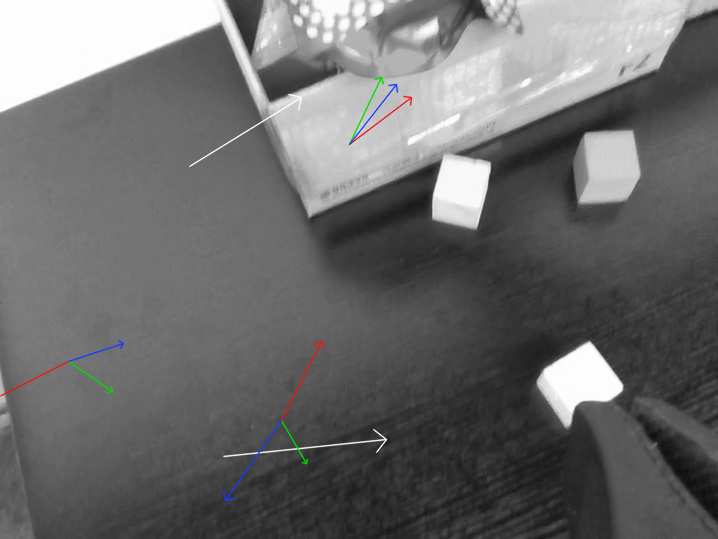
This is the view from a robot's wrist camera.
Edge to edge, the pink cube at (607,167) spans 0.045 metres.
